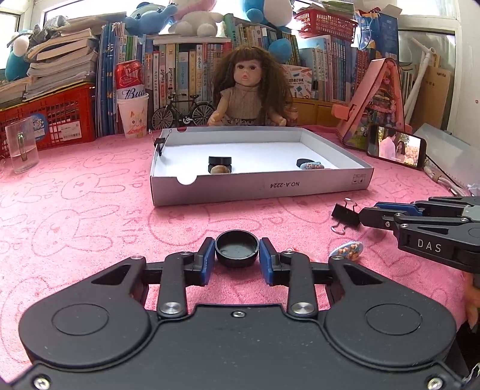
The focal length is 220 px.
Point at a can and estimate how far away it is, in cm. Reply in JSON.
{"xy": [129, 77], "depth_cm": 40.1}
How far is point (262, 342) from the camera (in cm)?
4.7
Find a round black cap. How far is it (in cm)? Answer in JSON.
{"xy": [237, 247], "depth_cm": 16.8}
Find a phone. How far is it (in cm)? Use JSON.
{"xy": [396, 148], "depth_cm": 43.5}
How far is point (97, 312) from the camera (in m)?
0.049
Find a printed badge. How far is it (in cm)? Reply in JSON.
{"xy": [346, 250], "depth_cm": 16.9}
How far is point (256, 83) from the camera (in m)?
0.477
